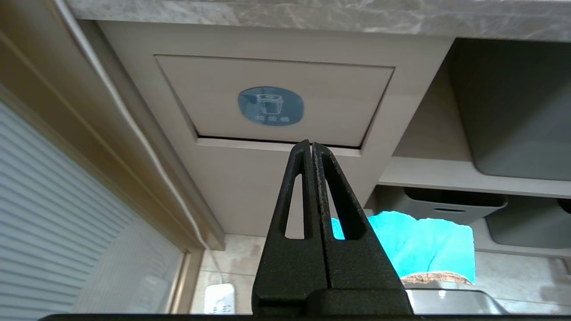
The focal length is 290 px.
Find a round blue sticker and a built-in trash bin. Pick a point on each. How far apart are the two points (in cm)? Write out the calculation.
Round blue sticker: pixel (270, 105), depth ~ 43.3 cm
Built-in trash bin: pixel (530, 224), depth ~ 77.2 cm
Gap in the image plane ~ 72.8 cm
Depth gap = 77.2 - 43.3 = 33.9 cm
Total distance = sqrt(gap in the image plane**2 + depth gap**2) = sqrt(72.8**2 + 33.9**2) = 80.3 cm
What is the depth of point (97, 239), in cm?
48.7
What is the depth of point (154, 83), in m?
0.399
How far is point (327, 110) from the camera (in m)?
0.434
